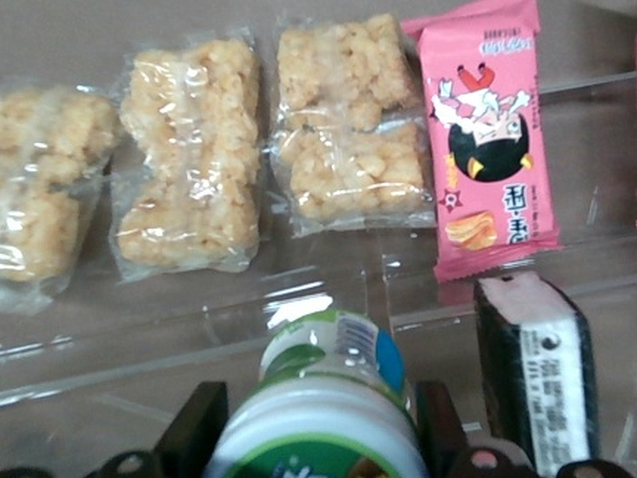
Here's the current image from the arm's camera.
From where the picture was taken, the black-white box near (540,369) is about 16.5 cm away.
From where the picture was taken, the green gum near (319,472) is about 12.4 cm away.
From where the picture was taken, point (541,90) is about 28.3 cm away.
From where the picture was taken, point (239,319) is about 31.3 cm away.
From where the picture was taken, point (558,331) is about 16.2 cm away.
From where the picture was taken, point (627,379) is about 30.5 cm away.
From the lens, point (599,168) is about 29.0 cm away.
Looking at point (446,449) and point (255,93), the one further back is point (255,93).
